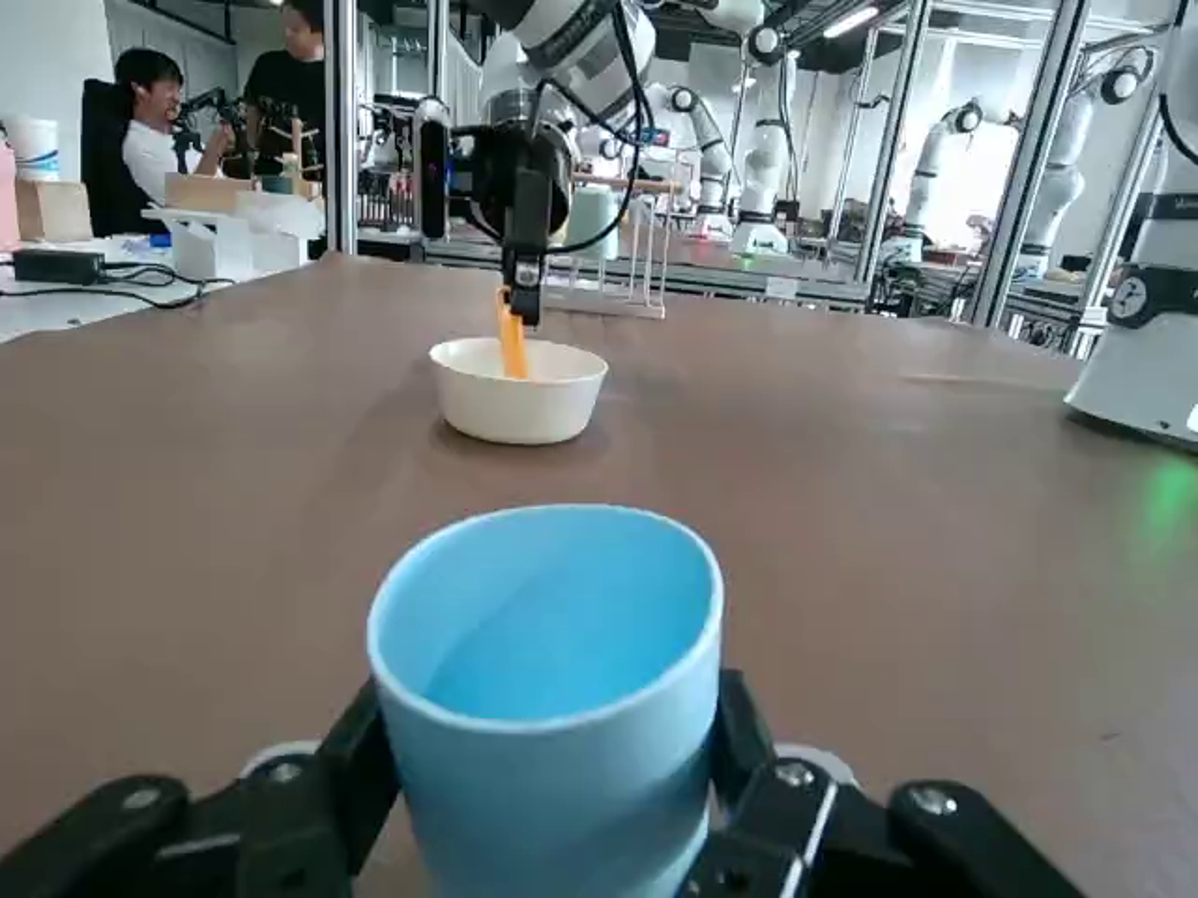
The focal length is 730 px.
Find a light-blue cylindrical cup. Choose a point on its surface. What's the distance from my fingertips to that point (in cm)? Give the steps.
Where the fingertips would meet: pixel (563, 694), depth: about 15.6 cm
Light-blue cylindrical cup: pixel (543, 640), depth: about 17.1 cm
Ahead = object depth - fingertip depth = 17.1 - 15.6 = 1.5 cm
Right of the fingertips: about -0.5 cm
Down from the fingertips: about -0.8 cm
Distance = sqrt(ahead^2 + right^2 + down^2) = sqrt(1.5^2 + (-0.5)^2 + (-0.8)^2) = 1.8 cm
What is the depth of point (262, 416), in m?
0.465
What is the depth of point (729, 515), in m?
0.397
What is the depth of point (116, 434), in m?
0.412
